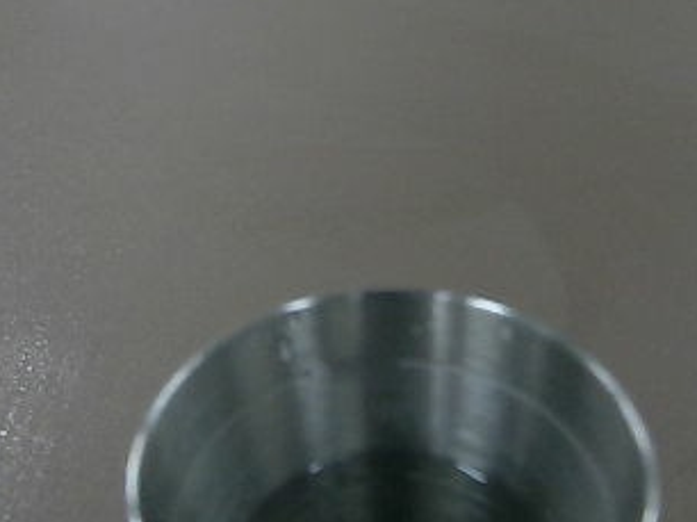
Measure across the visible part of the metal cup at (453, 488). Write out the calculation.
True size ≈ 4.8 cm
Endpoints: (126, 488), (657, 488)
Apparent size = 657 - 126 = 531 px
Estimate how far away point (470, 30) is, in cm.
44.5
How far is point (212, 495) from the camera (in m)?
0.11
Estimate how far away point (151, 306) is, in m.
0.30
